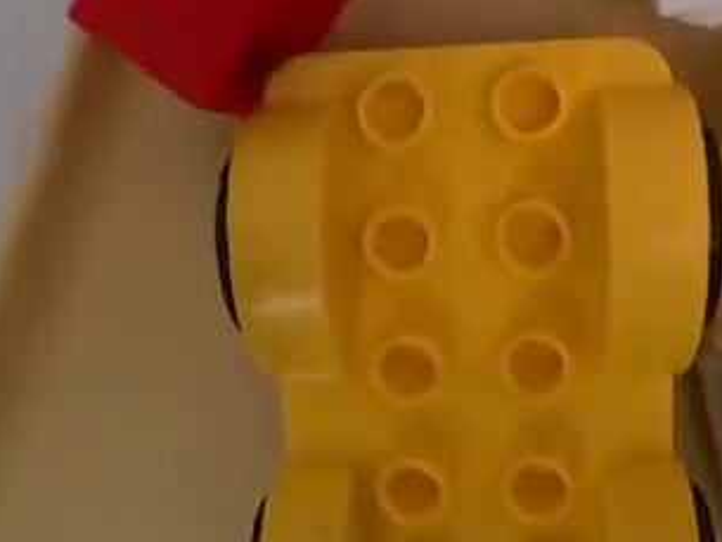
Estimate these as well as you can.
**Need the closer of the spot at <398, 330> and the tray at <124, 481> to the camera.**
the spot at <398, 330>

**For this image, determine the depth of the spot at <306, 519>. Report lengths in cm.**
about 11.5 cm

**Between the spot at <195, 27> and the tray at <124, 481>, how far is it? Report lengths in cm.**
about 7.9 cm

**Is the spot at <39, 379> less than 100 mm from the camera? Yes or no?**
no

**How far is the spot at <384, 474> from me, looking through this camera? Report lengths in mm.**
about 115 mm

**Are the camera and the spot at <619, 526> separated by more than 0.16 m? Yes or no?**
no

